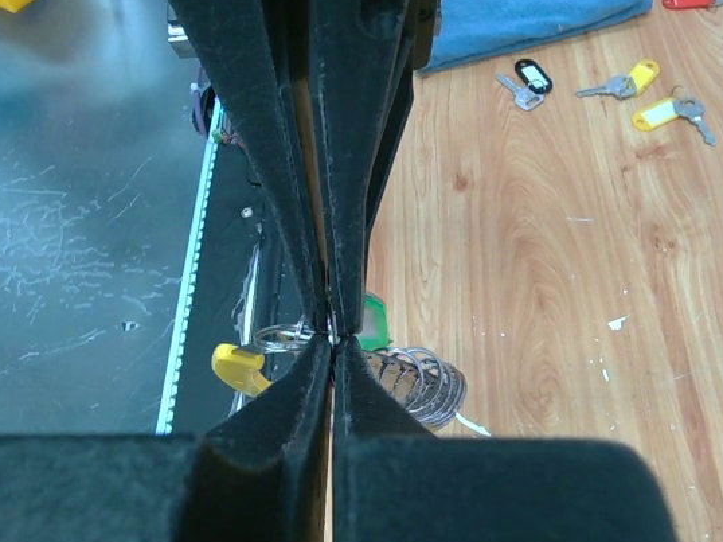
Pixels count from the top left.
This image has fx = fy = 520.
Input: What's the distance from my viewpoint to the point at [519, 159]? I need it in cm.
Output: Approx. 47.4 centimeters.
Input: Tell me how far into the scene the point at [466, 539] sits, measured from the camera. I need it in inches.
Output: Approx. 1.2 inches.
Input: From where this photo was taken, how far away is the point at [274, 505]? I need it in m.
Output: Approx. 0.048 meters.
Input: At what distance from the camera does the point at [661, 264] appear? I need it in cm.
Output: Approx. 41.6 centimeters.
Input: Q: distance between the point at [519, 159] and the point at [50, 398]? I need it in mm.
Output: Approx. 453 millimeters.
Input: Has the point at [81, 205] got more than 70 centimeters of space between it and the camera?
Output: No.
